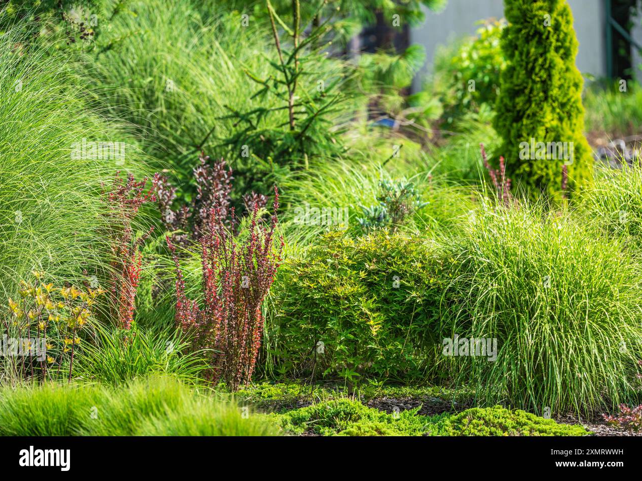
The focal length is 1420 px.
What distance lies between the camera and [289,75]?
13.4 m

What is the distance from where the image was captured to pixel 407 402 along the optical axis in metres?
8.78

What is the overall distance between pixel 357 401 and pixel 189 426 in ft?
5.78

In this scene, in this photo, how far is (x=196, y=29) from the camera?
684 inches

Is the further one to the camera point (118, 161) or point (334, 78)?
point (334, 78)

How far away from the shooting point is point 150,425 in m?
6.58

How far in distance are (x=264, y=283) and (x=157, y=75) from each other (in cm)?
633

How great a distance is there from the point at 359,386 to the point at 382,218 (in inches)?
73.6

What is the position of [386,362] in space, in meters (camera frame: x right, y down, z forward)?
(0.40, 0.74, 8.65)

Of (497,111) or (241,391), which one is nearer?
(241,391)

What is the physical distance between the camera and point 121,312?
924 cm

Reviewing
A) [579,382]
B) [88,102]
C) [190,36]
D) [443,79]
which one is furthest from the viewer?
[443,79]

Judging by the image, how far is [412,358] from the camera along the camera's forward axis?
875cm

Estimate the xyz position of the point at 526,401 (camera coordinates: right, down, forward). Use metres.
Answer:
(1.21, 0.94, 8.32)

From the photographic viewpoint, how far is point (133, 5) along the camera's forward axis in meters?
15.7

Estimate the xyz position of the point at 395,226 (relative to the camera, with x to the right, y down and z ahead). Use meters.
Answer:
(0.56, -0.10, 10.69)

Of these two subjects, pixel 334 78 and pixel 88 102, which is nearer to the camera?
pixel 88 102

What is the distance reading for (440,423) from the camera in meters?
7.73

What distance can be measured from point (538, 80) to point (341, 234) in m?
4.55

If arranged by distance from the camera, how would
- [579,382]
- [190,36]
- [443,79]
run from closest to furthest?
1. [579,382]
2. [190,36]
3. [443,79]

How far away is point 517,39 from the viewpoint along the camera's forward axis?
13.2 m

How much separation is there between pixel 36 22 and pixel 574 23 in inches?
696

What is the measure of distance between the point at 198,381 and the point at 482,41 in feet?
35.8
